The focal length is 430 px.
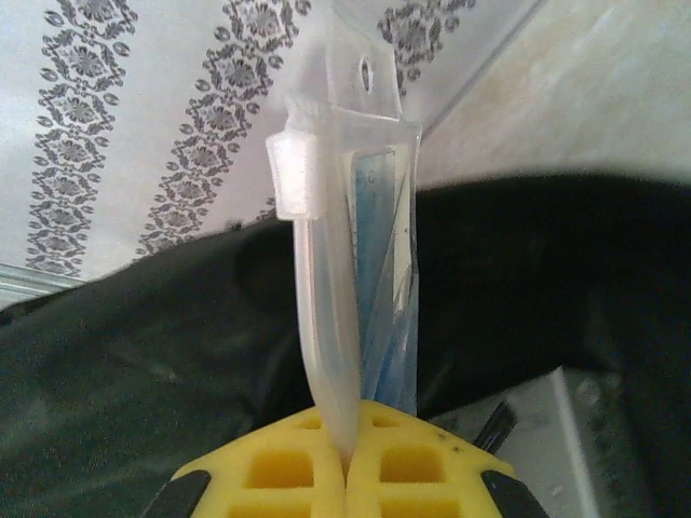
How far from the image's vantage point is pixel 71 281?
66.2cm

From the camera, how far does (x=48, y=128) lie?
461mm

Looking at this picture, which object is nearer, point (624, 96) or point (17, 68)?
point (624, 96)

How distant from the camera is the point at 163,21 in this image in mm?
388

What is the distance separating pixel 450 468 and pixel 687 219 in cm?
24.6

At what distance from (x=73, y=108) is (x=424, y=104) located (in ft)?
1.246

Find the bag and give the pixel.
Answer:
(561,281)

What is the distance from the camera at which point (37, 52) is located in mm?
399

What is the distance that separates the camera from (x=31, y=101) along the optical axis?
1.431 ft

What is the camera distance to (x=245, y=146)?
50.4 cm

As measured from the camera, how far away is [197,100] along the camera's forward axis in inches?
17.84

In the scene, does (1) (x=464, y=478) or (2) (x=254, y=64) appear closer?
(1) (x=464, y=478)

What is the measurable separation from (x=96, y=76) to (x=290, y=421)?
47.0 centimetres

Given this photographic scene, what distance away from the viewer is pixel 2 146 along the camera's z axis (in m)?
0.472

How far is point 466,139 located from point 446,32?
0.110m

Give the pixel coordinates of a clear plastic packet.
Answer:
(346, 216)

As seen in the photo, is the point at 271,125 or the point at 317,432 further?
the point at 271,125

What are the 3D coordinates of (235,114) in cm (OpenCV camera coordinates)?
(-12.2, -16.6, 47.1)

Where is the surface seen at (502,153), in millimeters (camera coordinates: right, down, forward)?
(136, -95, 367)
